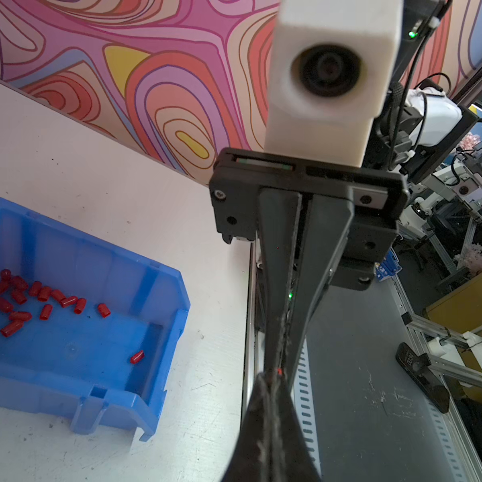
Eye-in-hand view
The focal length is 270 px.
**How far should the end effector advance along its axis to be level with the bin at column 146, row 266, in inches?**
8.7 inches forward.

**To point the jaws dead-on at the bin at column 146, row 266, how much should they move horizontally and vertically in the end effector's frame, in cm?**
The in-plane displacement from the gripper axis to the bin at column 146, row 266 amounts to 14.9 centimeters left and 9.4 centimeters down.

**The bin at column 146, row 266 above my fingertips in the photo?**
Yes.

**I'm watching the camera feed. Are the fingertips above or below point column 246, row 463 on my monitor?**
In the image, the fingertips are above point column 246, row 463.

